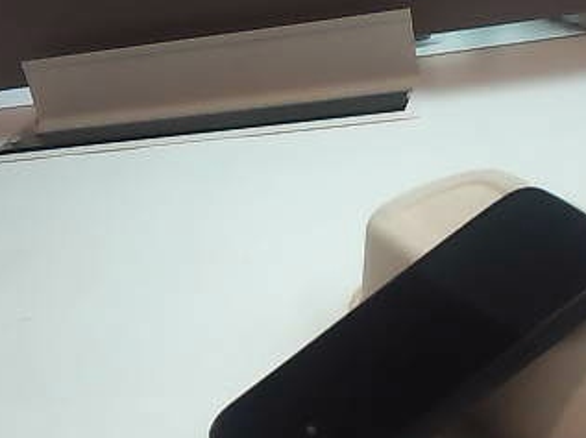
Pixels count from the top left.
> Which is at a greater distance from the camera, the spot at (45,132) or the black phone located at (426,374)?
The spot at (45,132).
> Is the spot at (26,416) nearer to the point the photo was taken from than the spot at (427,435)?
No.
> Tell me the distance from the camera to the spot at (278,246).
About 501 mm.
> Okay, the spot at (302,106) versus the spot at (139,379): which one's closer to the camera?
The spot at (139,379).
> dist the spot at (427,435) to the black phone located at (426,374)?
About 22 mm.
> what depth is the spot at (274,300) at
About 446 mm.
